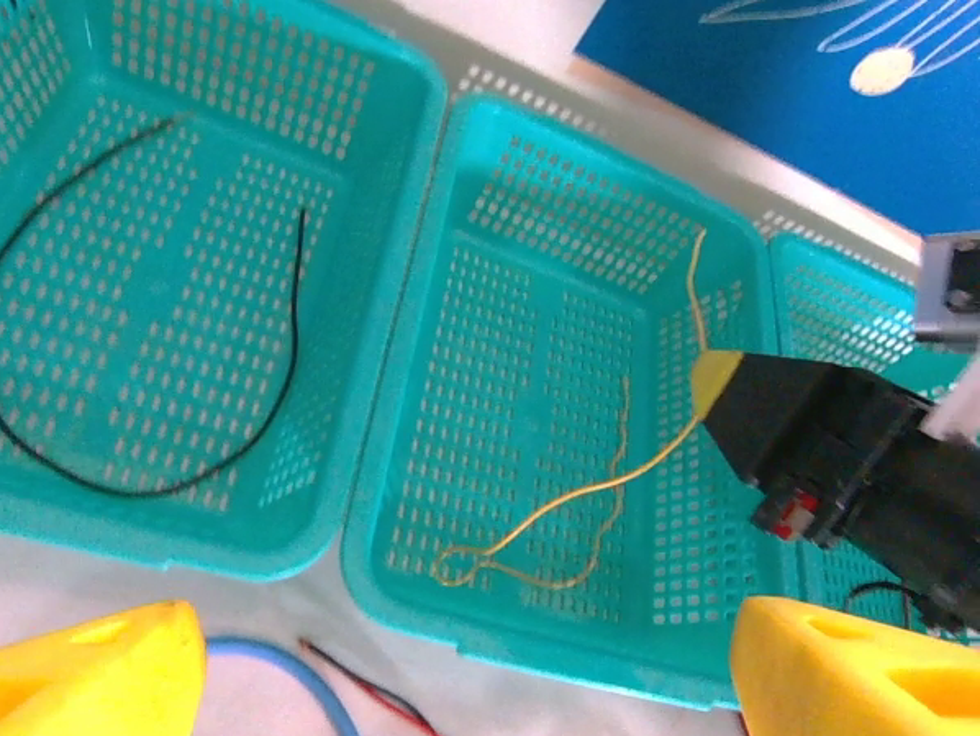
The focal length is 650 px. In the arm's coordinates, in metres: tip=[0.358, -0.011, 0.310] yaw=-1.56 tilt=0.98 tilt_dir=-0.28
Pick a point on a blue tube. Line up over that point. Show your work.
Blue tube: at (220, 646)
Going straight down, the gripper lands at: (243, 695)
Offset right in the image ≈ -0.015 m
Offset up in the image ≈ 0.023 m
Image right, in the arm's axes = (cos(yaw), sin(yaw)) = (cos(-1.56), sin(-1.56)) = (0.011, -1.000)
Image up, in the arm's axes = (-sin(yaw), cos(yaw)) = (1.000, 0.011)
Move = offset right × image right + offset up × image up = -0.015 × (0.011, -1.000) + 0.023 × (1.000, 0.011) = (0.023, 0.015) m
New position = tip + move = (0.358, -0.011) + (0.023, 0.015) = (0.381, 0.004) m
Length of the move = √(0.023² + 0.015²) = 0.027 m
Lined up before moving (within 0.02 m)? 0.027 ≥ 0.02, so no
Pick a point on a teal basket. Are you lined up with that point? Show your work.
Teal basket: at (140, 331)
Going straight down, the gripper lands at: (243, 695)
Offset right in the image ≈ -0.089 m
Offset up in the image ≈ 0.197 m
Image right, in the arm's axes = (cos(yaw), sin(yaw)) = (cos(-1.56), sin(-1.56)) = (0.011, -1.000)
Image up, in the arm's axes = (-sin(yaw), cos(yaw)) = (1.000, 0.011)
Move = offset right × image right + offset up × image up = -0.089 × (0.011, -1.000) + 0.197 × (1.000, 0.011) = (0.196, 0.091) m
New position = tip + move = (0.358, -0.011) + (0.196, 0.091) = (0.554, 0.080) m
Length of the move = √(0.196² + 0.091²) = 0.216 m
Lined up (within 0.02 m)? 0.216 ≥ 0.02, so no
